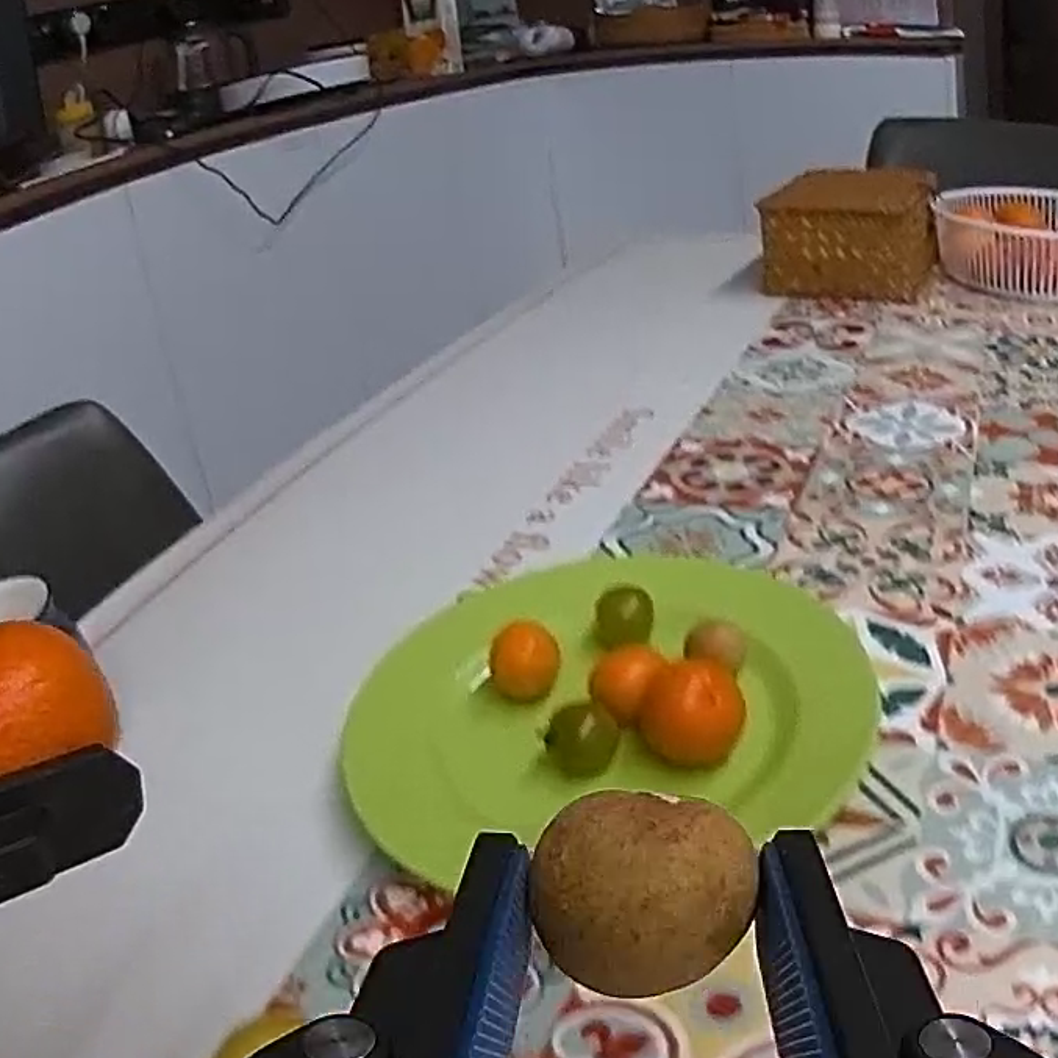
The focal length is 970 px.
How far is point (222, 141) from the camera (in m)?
1.115
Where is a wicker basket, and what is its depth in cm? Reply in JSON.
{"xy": [849, 233], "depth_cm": 85.8}
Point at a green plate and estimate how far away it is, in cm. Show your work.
Pixel: (441, 763)
Opposite edges: (341, 751), (871, 668)
Apparent size = √((871 - 341)² + (751 - 668)²) = 536 px
True size ≈ 21.9 cm
Distance = focal length · true size / apparent size = 970 · 21.9 / 536 = 39.6 cm
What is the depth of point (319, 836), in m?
0.364
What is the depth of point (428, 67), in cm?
164.1
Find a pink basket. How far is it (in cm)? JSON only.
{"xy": [1005, 241], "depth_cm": 82.8}
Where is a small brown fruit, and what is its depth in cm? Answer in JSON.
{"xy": [641, 882], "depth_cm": 10.9}
